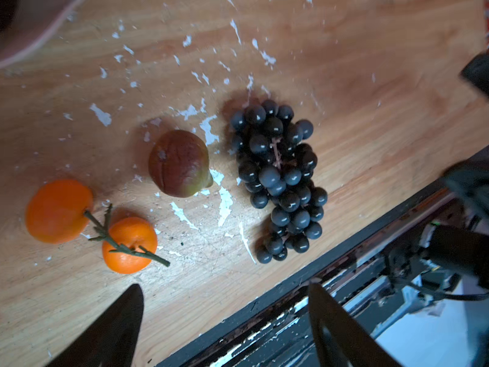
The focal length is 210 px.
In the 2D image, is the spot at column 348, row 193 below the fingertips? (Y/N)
N
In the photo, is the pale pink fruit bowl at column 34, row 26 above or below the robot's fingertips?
above
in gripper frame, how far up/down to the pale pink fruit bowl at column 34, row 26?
up by 108 millimetres
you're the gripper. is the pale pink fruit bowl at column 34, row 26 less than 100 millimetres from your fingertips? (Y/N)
N
